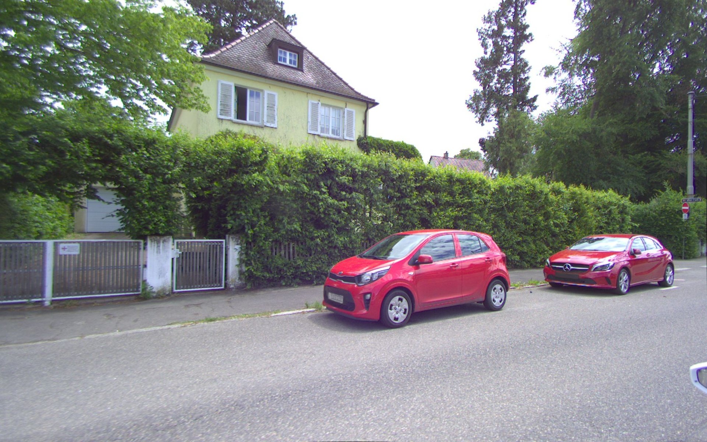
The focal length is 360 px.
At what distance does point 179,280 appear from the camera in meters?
7.84

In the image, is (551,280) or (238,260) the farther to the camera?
(551,280)

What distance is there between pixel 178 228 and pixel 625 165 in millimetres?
33549

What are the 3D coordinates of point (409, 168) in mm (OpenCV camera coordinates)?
(1575, -1590, 10771)

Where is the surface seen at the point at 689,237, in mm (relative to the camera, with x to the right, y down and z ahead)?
(19132, 774, 20790)

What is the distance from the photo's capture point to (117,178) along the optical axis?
778 centimetres

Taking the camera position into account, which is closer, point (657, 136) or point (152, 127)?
point (152, 127)

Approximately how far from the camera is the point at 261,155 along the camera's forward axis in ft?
28.1

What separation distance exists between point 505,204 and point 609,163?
2085 cm

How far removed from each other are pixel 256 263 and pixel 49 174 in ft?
13.7

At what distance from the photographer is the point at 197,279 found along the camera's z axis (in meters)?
8.04

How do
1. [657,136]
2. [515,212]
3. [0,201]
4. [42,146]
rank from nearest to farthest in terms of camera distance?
[42,146], [0,201], [515,212], [657,136]

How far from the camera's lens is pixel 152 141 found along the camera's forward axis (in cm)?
717

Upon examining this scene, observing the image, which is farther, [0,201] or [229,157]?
[0,201]

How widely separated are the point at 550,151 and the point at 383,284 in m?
26.8

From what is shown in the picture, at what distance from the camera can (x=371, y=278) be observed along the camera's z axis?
5452mm

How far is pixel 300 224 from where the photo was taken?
29.4ft

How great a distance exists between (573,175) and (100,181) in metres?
30.6

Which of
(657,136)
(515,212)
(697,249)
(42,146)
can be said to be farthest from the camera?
(657,136)

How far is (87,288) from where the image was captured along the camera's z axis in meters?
7.06

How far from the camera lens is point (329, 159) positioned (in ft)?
31.0

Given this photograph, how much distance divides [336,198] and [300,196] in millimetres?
1005

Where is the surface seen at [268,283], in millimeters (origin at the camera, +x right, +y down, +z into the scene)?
(-2098, 1379, 8655)
